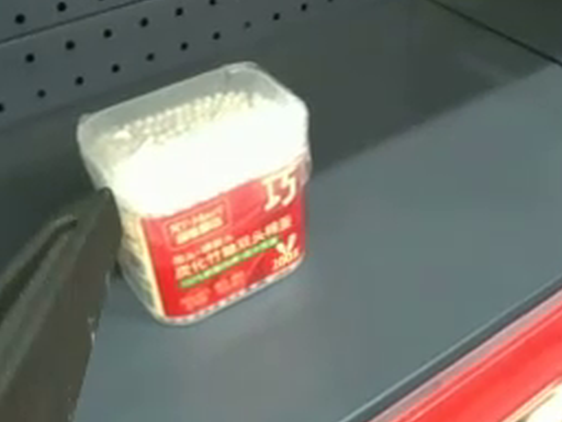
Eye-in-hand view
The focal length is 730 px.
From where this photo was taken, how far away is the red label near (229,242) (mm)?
323 mm.
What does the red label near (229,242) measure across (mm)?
71 mm.
